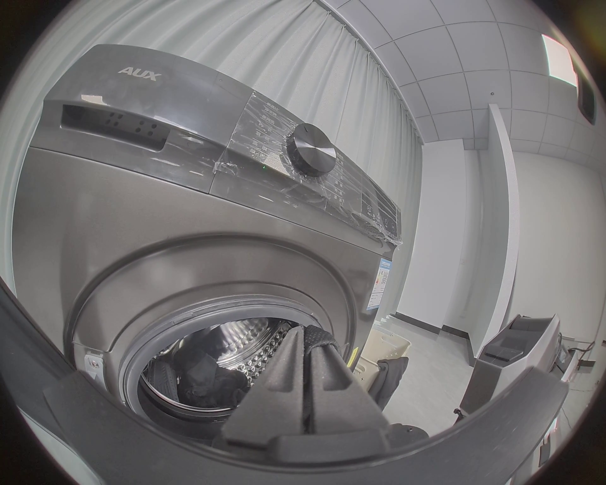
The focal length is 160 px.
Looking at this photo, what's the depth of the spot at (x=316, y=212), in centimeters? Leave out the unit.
18.4
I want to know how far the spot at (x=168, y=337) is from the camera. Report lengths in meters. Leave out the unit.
0.111
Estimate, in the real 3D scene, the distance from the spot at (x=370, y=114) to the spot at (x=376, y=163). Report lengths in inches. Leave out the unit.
17.9
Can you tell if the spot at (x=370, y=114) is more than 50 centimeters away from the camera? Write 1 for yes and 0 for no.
1
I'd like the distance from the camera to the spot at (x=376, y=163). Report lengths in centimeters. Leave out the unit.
122.2
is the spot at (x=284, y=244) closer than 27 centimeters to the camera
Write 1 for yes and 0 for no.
1
